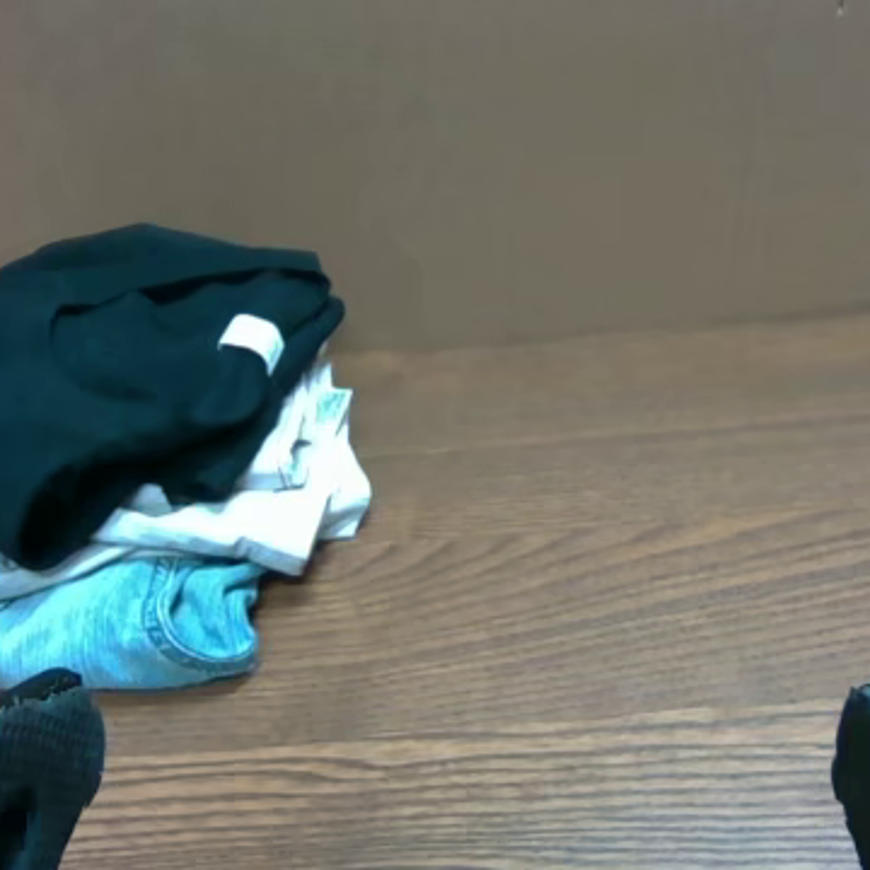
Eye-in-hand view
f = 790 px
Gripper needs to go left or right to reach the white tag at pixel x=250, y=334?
left

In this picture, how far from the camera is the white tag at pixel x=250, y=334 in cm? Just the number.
40.1

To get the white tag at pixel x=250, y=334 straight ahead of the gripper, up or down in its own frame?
down

